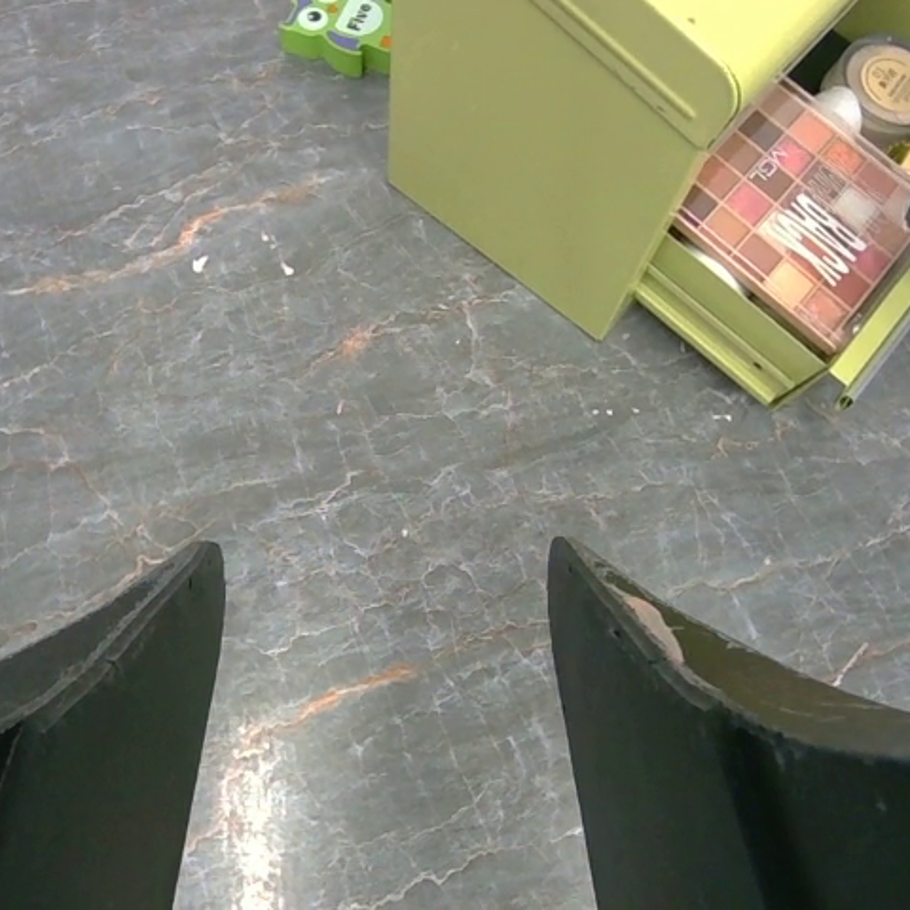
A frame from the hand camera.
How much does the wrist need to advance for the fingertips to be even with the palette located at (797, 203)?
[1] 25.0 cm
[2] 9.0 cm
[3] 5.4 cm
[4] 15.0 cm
[1] 25.0 cm

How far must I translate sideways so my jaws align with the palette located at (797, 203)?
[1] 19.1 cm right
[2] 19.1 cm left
[1] 19.1 cm right

